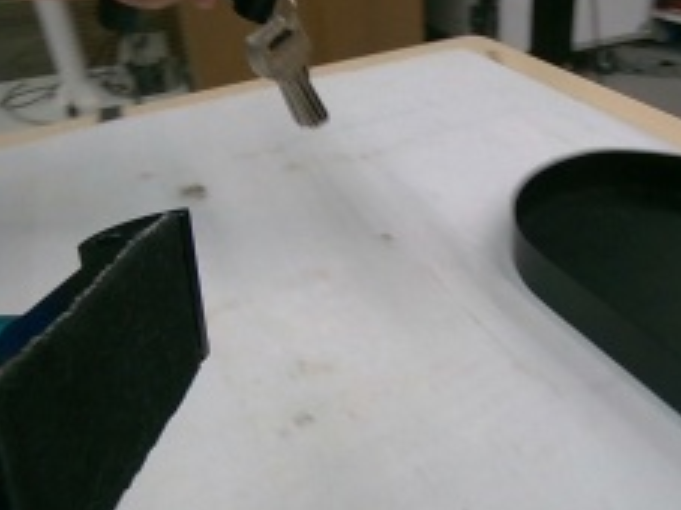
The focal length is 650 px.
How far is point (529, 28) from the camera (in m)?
1.581
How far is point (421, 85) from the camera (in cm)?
63.5
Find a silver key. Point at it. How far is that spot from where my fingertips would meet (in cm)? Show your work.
Where the fingertips would meet: pixel (491, 244), depth ≈ 11.2 cm
Silver key: pixel (280, 49), depth ≈ 27.9 cm
Ahead = object depth − fingertip depth = 27.9 − 11.2 = 16.7 cm
Right of the fingertips ≈ -7.7 cm
Down from the fingertips ≈ -7.4 cm
Distance = √(ahead² + right² + down²) = √(16.7² + (-7.7)² + (-7.4)²) = 19.8 cm
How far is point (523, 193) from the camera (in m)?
0.402
